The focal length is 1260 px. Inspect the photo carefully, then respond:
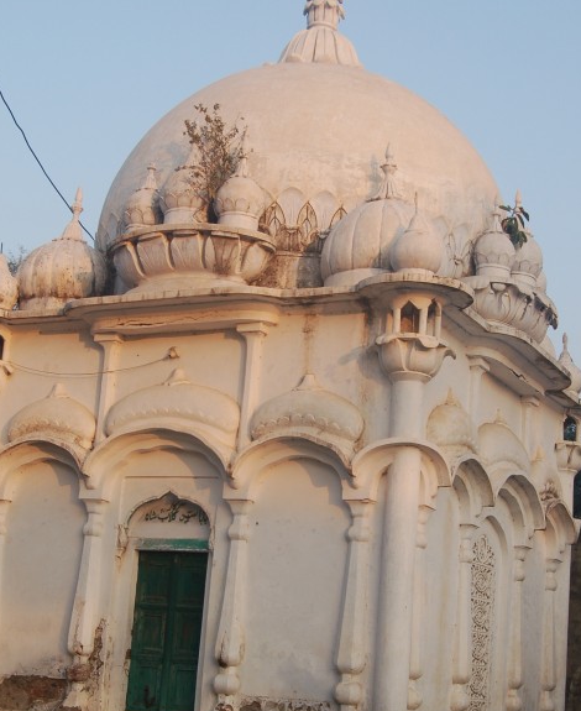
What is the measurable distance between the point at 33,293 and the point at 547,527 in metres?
5.98

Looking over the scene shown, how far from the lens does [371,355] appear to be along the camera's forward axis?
35.8 ft

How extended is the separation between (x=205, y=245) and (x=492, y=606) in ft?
14.8

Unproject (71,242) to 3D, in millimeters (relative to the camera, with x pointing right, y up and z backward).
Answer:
(-2230, 1142, -12810)

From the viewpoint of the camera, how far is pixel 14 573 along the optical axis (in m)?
11.9

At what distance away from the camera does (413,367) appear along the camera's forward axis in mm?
10554

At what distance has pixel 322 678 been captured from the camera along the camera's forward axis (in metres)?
10.3

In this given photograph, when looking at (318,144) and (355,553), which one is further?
(318,144)

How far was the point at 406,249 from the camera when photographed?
35.1 ft

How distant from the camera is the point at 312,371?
11.1 m

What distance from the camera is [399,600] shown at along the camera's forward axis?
10.1 m

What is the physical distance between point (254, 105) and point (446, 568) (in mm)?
5158

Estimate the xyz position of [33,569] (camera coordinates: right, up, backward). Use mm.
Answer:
(-2435, -2029, -11842)

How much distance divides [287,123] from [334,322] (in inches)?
106

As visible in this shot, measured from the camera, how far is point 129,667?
37.2ft

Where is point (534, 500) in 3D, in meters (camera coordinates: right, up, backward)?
(2.52, -1.50, -12.97)

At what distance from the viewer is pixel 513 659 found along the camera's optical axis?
41.0 feet

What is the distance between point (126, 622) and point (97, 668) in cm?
48

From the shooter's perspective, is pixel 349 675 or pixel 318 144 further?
pixel 318 144

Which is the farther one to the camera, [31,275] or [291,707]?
[31,275]

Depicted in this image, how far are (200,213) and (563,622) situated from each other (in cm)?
596
